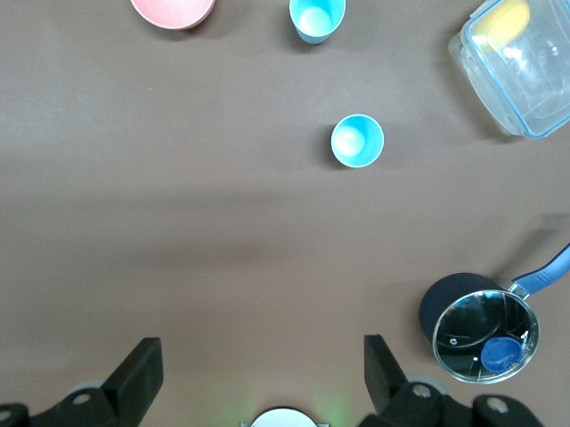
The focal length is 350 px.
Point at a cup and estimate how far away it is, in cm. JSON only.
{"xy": [317, 18], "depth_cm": 53.2}
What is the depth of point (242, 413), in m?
0.707
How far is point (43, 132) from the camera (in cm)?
59.0
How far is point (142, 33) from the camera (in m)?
0.553
